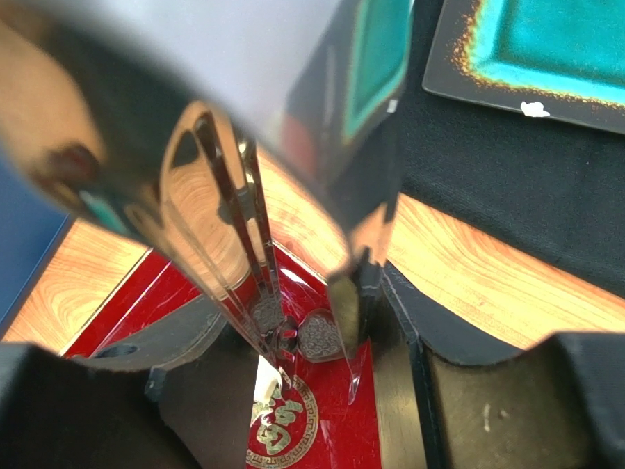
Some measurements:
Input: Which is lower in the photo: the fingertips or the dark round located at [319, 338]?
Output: The dark round located at [319, 338].
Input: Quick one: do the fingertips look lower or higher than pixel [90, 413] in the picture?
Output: Higher.
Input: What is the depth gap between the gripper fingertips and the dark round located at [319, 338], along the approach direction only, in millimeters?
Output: Approximately 27 mm.
